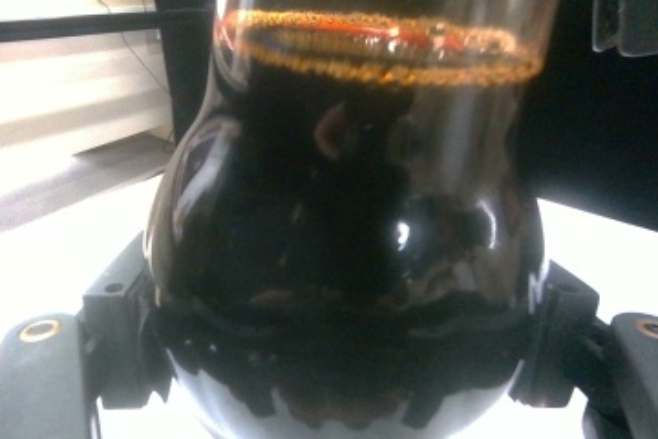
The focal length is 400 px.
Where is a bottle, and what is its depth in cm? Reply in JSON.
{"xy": [344, 236], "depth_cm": 5.9}
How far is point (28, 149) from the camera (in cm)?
131.0
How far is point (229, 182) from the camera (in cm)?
6.4
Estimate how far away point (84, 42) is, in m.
1.325
